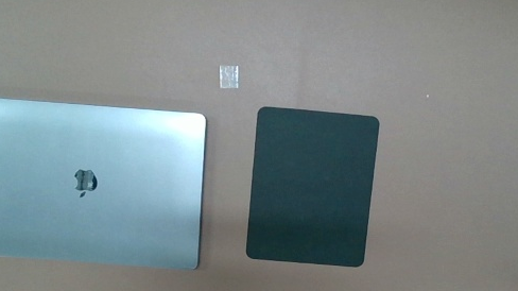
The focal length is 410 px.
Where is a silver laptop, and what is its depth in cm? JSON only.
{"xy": [78, 182], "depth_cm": 54.4}
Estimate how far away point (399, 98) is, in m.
0.55
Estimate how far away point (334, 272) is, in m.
0.57
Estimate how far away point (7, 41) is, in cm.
53.4
